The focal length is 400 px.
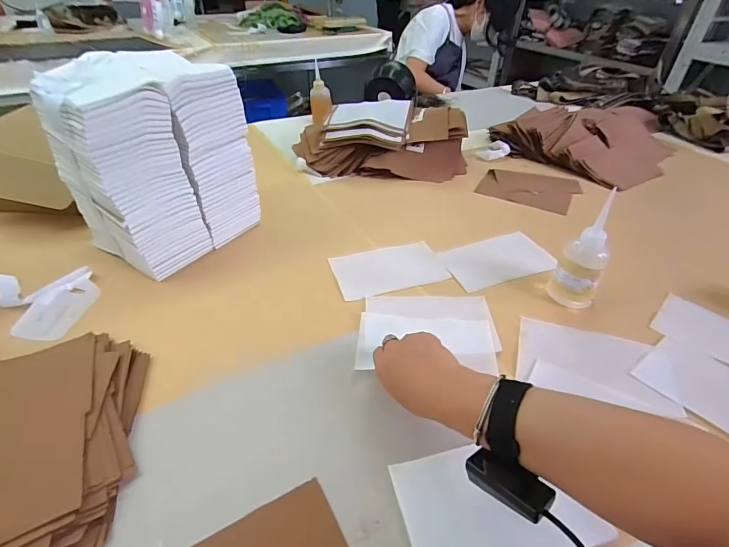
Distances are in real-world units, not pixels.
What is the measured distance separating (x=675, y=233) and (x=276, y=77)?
7.611 ft

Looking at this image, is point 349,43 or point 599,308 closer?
point 599,308

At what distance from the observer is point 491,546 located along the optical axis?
13.35 inches

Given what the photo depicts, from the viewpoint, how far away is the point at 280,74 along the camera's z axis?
2.452 metres

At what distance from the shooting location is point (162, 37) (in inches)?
83.21

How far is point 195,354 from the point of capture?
529 millimetres

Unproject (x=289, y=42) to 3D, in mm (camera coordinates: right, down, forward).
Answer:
(-411, -1264, 2201)

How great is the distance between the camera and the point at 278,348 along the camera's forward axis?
1.812ft

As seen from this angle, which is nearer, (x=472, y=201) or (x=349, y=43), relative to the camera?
(x=472, y=201)

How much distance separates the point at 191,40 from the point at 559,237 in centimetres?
220.3

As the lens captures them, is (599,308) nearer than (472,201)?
Yes

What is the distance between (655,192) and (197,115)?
0.950 m

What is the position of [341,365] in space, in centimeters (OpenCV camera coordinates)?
(-3.0, 11.9, 52.1)

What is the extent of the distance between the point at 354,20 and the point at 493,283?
247.4 cm

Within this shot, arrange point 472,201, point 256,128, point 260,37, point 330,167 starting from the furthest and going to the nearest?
1. point 260,37
2. point 256,128
3. point 330,167
4. point 472,201

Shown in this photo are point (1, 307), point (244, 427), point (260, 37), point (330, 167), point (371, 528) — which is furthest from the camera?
point (260, 37)

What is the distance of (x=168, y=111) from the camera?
0.545 m

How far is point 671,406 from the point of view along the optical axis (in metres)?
0.453

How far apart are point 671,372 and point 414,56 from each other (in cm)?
144.0

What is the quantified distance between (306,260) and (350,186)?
0.262 meters

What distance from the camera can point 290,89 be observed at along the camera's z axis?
2.534 metres

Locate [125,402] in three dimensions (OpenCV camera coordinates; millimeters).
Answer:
(-272, 147, 458)

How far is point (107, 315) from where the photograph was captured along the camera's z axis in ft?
1.877
